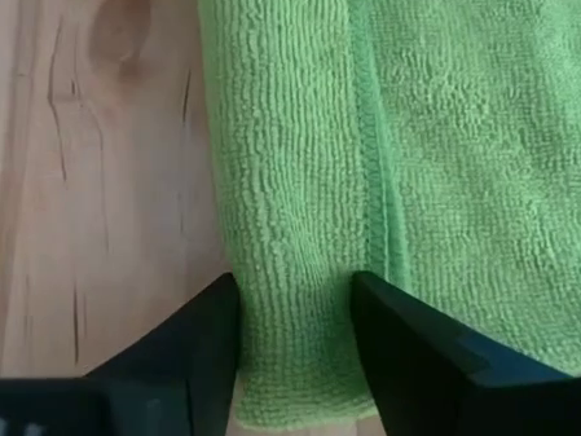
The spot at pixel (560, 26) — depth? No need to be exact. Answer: 13 centimetres
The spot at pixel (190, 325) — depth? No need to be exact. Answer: 7 centimetres
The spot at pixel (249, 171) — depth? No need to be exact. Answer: 10 centimetres
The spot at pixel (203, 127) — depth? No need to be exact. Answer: 11 centimetres
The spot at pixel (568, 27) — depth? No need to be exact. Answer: 13 centimetres
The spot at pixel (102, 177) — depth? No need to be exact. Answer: 11 centimetres
